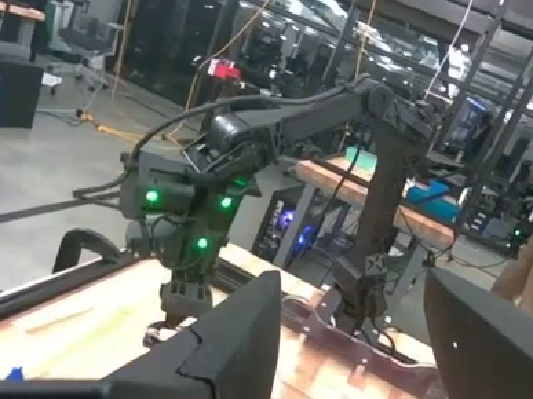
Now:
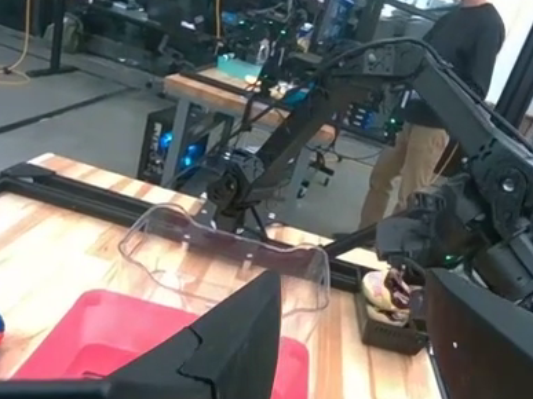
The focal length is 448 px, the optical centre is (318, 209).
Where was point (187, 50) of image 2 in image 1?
[317, 137]
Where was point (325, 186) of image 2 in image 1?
hidden
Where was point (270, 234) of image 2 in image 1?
[385, 340]
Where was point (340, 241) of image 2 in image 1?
hidden
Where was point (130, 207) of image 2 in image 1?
hidden
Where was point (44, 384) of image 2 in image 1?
on the gripper
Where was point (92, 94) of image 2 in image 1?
hidden
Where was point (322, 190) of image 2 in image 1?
hidden
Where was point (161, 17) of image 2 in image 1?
hidden
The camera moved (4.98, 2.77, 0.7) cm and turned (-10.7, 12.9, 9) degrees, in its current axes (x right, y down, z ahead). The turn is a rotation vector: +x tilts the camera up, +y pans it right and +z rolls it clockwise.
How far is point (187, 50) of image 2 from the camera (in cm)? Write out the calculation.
Match in image 1: (317, 137)
Lens distortion: small
Corrected for the turn = (317, 137) rotated by (10.7, -12.9, -9) degrees = (192, 53)
Shift in x = 192 - 187 = 5 px, too small to triangulate
Depth ≈ 469.5 cm
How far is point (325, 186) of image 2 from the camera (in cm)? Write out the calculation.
Match in image 1: hidden, so can't triangulate
Depth ≈ 381.0 cm
